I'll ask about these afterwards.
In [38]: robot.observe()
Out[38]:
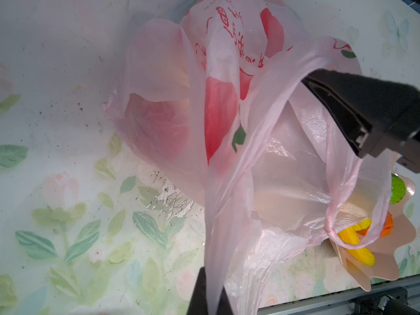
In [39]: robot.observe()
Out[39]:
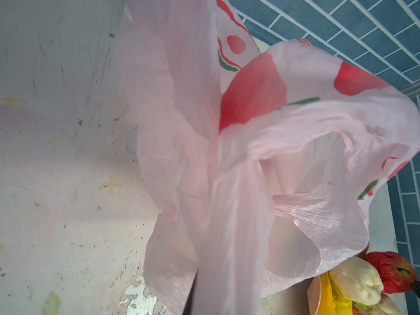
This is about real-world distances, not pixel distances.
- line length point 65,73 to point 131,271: 25.9 centimetres
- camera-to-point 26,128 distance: 20.8 centimetres
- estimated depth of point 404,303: 54.4 centimetres
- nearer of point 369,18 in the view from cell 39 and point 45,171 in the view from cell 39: point 45,171 in the view from cell 39
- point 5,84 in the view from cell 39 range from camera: 20.9 centimetres
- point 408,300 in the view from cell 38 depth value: 47.3 centimetres
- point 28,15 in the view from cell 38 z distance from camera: 22.2 centimetres
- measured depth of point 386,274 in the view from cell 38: 34.9 centimetres
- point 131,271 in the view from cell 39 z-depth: 22.2 centimetres
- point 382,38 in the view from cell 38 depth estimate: 48.7 centimetres
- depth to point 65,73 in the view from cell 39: 24.0 centimetres
